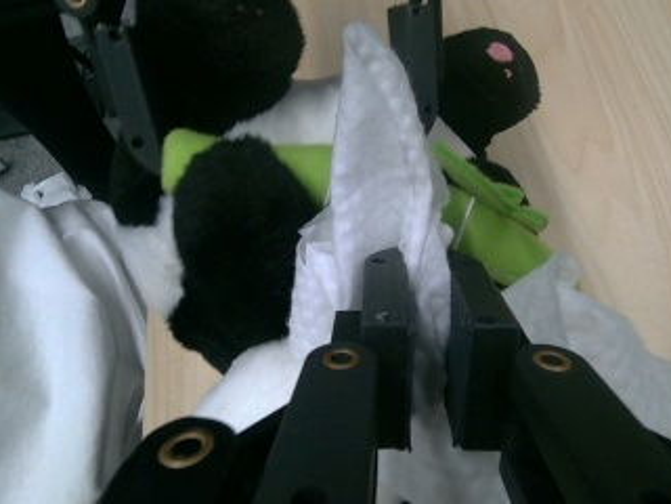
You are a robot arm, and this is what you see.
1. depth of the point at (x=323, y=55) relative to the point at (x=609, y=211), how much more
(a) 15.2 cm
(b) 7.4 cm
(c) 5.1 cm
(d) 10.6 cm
(b) 7.4 cm
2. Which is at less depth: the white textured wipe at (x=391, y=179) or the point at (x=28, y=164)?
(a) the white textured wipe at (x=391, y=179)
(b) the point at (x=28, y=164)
(a) the white textured wipe at (x=391, y=179)
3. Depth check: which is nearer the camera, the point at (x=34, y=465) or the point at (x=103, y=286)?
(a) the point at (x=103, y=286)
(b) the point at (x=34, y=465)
(b) the point at (x=34, y=465)
